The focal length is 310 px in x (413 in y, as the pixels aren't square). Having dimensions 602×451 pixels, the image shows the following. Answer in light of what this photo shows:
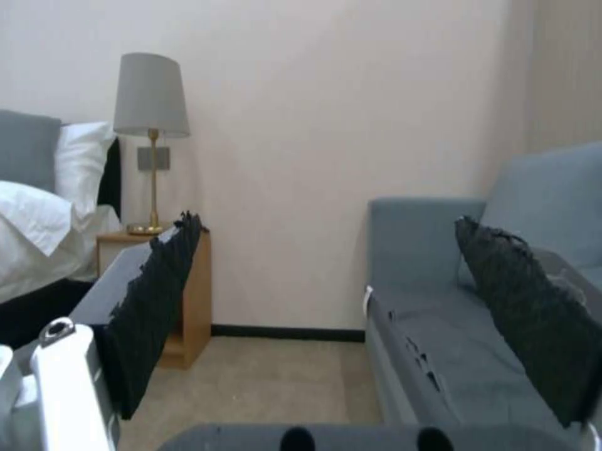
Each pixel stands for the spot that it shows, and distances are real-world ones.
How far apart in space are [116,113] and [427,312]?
137.9cm

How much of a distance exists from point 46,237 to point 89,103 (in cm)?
86.5

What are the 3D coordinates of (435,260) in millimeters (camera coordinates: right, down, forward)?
(610, 119, 1387)

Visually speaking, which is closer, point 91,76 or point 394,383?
point 394,383

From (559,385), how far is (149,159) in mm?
1807

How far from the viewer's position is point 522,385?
0.604 metres

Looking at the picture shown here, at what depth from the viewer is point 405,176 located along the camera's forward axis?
5.113ft

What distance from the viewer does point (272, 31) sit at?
61.13 inches

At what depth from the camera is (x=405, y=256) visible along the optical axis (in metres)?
1.416

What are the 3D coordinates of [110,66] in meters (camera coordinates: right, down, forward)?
(-1.025, -0.641, 1.612)

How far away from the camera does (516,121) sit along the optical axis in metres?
1.498

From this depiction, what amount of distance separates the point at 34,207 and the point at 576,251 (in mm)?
1657

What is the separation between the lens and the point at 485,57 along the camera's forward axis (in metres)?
1.493

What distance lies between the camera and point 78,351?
6.1 centimetres

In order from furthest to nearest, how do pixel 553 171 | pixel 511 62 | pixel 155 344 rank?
pixel 511 62 → pixel 553 171 → pixel 155 344

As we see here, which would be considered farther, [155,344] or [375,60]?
[375,60]

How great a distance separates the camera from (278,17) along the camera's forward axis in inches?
60.80

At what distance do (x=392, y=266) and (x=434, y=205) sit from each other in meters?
0.285

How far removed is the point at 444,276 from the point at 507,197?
363 mm

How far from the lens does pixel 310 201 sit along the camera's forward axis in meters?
1.600

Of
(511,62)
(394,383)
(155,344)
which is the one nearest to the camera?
(155,344)

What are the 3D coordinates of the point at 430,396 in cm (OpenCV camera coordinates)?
(25.1, 25.0, 59.2)
